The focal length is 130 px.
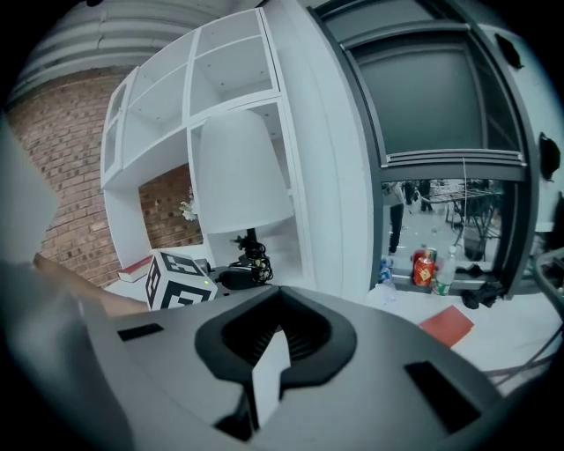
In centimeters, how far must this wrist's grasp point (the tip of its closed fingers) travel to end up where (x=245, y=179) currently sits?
13.2

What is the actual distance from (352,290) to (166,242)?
1210 millimetres

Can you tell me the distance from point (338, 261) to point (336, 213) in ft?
0.649

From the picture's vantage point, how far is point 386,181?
1.752 ft

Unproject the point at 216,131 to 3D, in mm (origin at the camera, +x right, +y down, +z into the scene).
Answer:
(-94, -130, 154)

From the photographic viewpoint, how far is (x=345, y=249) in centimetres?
48.0

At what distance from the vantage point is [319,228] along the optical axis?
0.500 meters

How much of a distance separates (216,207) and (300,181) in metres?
0.202

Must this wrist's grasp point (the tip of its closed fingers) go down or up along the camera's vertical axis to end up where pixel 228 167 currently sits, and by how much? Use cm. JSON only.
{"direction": "up", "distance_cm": 12.6}

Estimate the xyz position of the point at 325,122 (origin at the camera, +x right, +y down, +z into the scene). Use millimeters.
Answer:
(152, -364, 402)

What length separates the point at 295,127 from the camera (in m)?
0.428

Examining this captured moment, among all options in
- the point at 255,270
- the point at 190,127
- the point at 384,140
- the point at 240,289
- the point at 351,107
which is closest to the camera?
the point at 240,289

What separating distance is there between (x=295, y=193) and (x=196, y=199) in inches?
10.50

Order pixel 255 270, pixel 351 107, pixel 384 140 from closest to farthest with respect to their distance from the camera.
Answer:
1. pixel 255 270
2. pixel 351 107
3. pixel 384 140

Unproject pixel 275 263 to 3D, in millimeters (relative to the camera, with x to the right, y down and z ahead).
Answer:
(-28, 144, 461)

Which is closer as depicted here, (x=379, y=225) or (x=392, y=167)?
(x=392, y=167)

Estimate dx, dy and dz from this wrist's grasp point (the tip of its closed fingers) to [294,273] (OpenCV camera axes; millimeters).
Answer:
(41, 97, 277)

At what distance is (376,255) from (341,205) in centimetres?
43.3

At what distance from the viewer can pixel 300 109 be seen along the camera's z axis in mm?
406

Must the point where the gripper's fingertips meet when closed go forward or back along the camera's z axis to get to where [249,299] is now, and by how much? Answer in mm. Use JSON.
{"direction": "back", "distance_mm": 24}

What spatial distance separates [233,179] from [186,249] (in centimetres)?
66.7

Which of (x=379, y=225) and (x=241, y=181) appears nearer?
(x=241, y=181)

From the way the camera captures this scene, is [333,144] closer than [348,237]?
Yes

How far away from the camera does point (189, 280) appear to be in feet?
0.395

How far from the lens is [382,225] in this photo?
1.949 feet

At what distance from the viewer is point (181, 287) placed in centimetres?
11.2

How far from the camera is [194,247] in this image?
602mm
